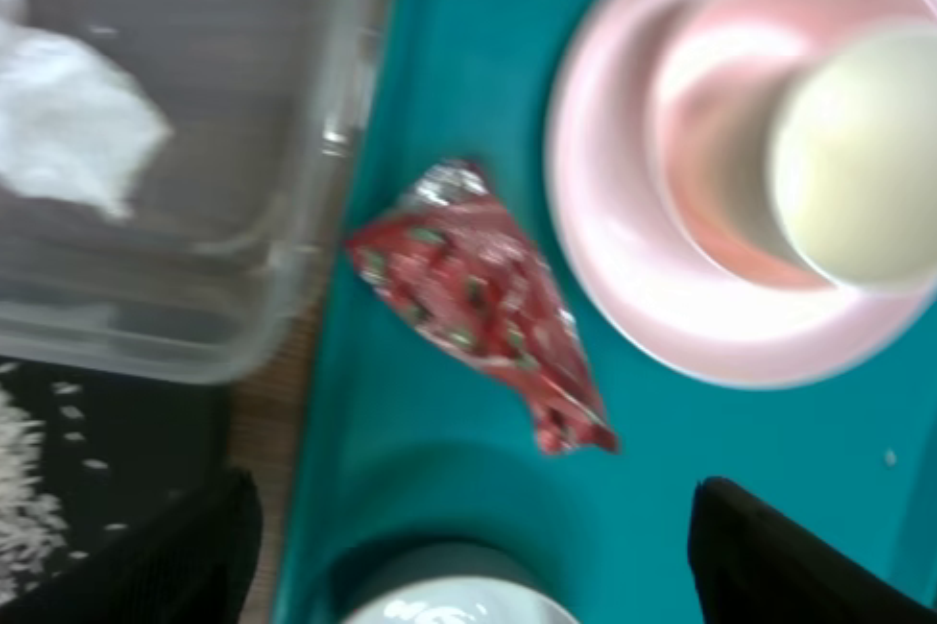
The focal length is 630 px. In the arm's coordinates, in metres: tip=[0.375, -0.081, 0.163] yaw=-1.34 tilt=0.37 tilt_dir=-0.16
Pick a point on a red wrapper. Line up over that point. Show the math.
Red wrapper: at (448, 260)
Where the gripper would land: (419, 326)
Gap right in the image ≈ 0.010 m
Gap up in the image ≈ 0.025 m
Image right, in the arm's axes = (cos(yaw), sin(yaw)) = (cos(-1.34), sin(-1.34)) = (0.229, -0.973)
Image up, in the arm's axes = (-sin(yaw), cos(yaw)) = (0.973, 0.229)
Move = gap right × image right + gap up × image up = 0.010 × (0.229, -0.973) + 0.025 × (0.973, 0.229) = (0.027, -0.004) m
Goal = tip + move = (0.375, -0.081) + (0.027, -0.004) = (0.402, -0.085) m
Distance to move = √(0.027² + (-0.004)²) = 0.027 m
Lined up already (within 0.02 m)? 0.027 ≥ 0.02, so no
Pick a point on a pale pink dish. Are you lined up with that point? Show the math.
Pale pink dish: at (751, 336)
Where the gripper would land: (419, 326)
Gap right in the image ≈ 0.143 m
Gap up in the image ≈ -0.009 m
Image right, in the arm's axes = (cos(yaw), sin(yaw)) = (cos(-1.34), sin(-1.34)) = (0.229, -0.973)
Image up, in the arm's axes = (-sin(yaw), cos(yaw)) = (0.973, 0.229)
Move = gap right × image right + gap up × image up = 0.143 × (0.229, -0.973) + (-0.009) × (0.973, 0.229) = (0.024, -0.141) m
Goal = tip + move = (0.375, -0.081) + (0.024, -0.141) = (0.399, -0.222) m
Distance to move = √(0.024² + (-0.141)²) = 0.143 m
Lined up (within 0.02 m)? 0.143 ≥ 0.02, so no
